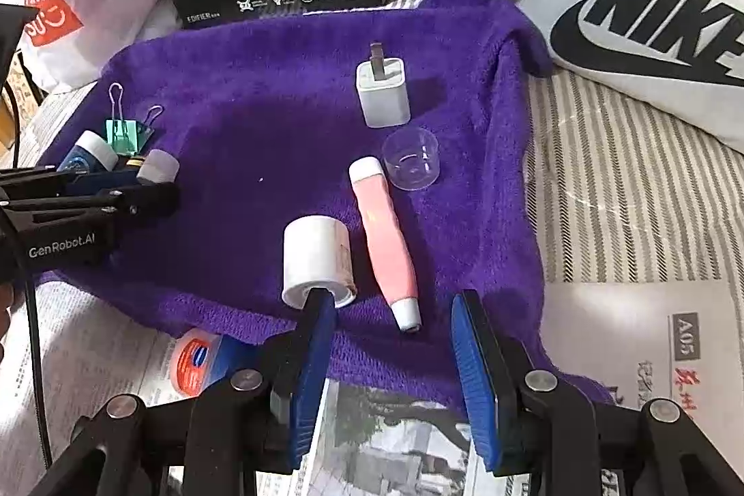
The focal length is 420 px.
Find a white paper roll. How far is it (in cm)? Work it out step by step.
Location: (314, 242)
Edges: (283, 263), (350, 260)
Size in pixels = sqrt((350 - 283)^2 + (263 - 260)^2) = 67 px
Actual size: about 2.7 cm
Distance from the camera = focal length * actual size / size in pixels = 420 * 2.7 / 67 = 16.9 cm
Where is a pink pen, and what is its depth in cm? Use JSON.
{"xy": [390, 258], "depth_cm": 17.2}
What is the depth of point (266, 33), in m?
0.277
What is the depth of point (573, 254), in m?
0.177
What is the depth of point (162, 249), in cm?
21.0
